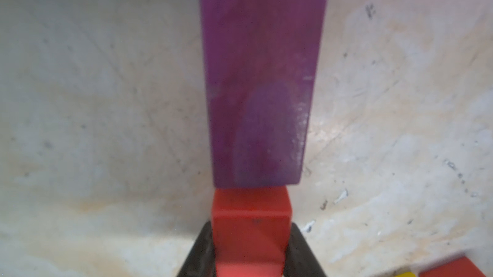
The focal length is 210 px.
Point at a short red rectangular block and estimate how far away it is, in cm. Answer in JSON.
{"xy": [250, 205], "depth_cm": 7.0}
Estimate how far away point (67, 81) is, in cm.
6.1
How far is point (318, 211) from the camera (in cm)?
9.3
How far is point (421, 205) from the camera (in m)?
0.099
